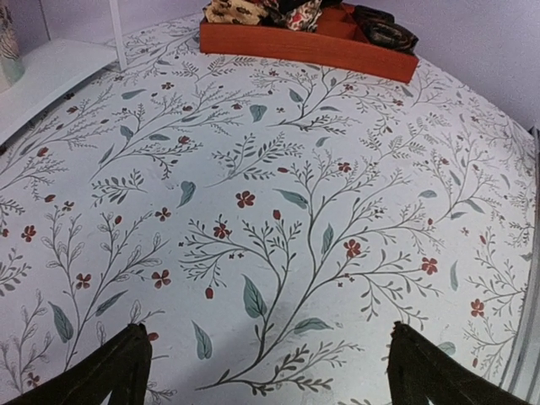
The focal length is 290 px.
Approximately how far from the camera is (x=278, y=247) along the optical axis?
214 mm

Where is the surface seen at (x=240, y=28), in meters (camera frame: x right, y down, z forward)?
(-0.037, -0.241, 0.357)

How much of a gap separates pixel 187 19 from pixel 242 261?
51.7cm

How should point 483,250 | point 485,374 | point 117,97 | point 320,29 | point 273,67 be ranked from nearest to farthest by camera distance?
point 485,374 < point 483,250 < point 117,97 < point 273,67 < point 320,29

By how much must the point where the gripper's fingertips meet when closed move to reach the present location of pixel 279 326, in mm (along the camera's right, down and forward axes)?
(8, 33, 84)

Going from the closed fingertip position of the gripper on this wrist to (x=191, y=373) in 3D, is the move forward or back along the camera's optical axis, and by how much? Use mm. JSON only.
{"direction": "forward", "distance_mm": 59}

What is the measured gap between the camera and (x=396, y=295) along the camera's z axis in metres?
0.198

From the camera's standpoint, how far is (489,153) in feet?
1.087

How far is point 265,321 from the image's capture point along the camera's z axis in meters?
0.179

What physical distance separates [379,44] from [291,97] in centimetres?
18.6

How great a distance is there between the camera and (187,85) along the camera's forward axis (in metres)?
0.334

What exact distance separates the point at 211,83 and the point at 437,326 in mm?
357

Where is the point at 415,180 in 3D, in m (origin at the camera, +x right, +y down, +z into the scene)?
(0.155, -0.019, 0.274)

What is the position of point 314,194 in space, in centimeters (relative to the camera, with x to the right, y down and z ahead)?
(4.1, -0.4, 24.8)

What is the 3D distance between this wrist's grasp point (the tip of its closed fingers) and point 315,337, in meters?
0.097

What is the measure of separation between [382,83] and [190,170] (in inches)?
12.73

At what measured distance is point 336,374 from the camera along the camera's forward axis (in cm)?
16.1

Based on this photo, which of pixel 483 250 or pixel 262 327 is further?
pixel 483 250

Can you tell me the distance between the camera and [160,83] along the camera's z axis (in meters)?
0.333

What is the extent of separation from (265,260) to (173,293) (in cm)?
7.0

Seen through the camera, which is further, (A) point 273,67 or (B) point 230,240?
(A) point 273,67

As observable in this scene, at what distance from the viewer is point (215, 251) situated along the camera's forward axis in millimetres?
207

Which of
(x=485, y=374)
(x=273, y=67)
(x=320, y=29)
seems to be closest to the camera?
(x=485, y=374)

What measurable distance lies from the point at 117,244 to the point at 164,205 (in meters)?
0.050

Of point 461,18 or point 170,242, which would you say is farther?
point 461,18

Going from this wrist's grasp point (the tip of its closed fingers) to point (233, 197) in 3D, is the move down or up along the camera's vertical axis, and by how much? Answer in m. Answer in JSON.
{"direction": "up", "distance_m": 0.053}

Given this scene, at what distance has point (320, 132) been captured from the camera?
0.300 meters
